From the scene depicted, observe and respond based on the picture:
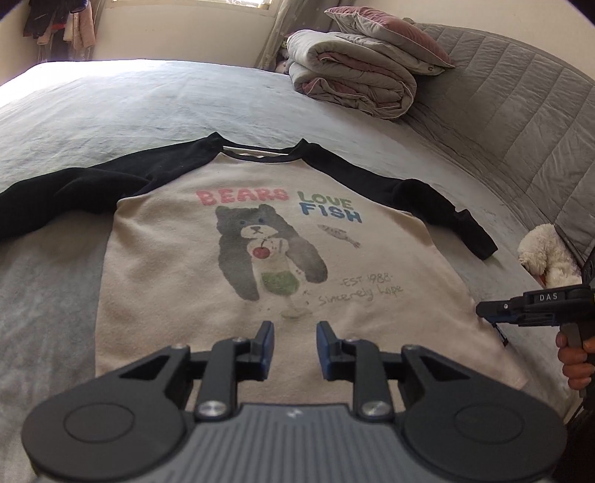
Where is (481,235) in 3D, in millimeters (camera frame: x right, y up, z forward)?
(329, 16, 422)

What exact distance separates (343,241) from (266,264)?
0.098 meters

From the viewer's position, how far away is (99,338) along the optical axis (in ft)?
0.472

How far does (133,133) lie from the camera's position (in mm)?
376

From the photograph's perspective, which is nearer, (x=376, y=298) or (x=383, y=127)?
(x=376, y=298)

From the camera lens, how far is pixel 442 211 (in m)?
0.415

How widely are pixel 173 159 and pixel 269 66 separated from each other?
7.146 ft

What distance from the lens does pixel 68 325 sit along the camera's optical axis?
13.9 centimetres

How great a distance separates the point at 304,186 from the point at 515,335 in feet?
1.189

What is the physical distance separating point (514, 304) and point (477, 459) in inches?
10.84

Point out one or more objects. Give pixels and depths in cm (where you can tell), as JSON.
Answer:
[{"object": "grey bed", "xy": [110, 110], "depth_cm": 44.1}, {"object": "white plush toy", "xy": [540, 255]}]

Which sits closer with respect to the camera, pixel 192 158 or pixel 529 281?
pixel 192 158

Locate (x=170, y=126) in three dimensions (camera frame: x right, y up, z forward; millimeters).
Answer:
(-223, 208, 430)

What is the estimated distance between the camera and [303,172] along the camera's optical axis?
0.407 metres

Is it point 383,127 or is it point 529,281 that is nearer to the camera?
point 529,281

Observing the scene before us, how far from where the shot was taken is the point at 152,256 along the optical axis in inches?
8.18

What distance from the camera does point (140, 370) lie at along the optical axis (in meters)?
0.073

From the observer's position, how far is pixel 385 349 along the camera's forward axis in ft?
0.685
